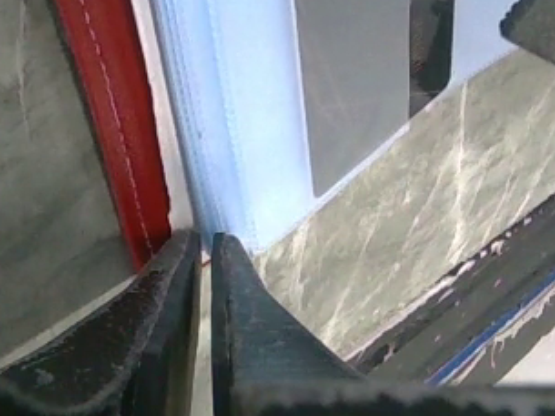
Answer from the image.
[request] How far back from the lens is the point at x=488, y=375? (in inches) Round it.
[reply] 14 inches
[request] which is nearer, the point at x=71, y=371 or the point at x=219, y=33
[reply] the point at x=71, y=371
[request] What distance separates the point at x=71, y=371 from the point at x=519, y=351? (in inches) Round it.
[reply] 13 inches
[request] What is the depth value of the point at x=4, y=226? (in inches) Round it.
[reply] 5 inches
